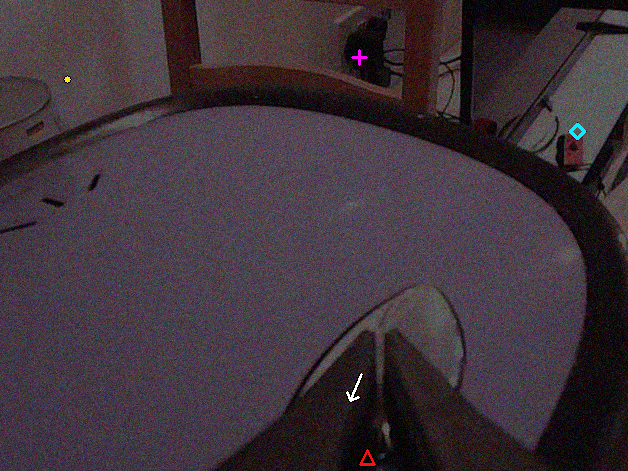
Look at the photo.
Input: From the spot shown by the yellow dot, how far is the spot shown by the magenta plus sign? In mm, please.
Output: 563
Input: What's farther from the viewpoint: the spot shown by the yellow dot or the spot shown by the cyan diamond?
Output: spot shown by the cyan diamond
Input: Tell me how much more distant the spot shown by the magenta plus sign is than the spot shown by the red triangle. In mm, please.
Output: 1042
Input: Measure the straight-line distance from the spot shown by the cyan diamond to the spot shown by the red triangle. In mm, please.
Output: 1143
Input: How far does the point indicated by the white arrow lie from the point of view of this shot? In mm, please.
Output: 101
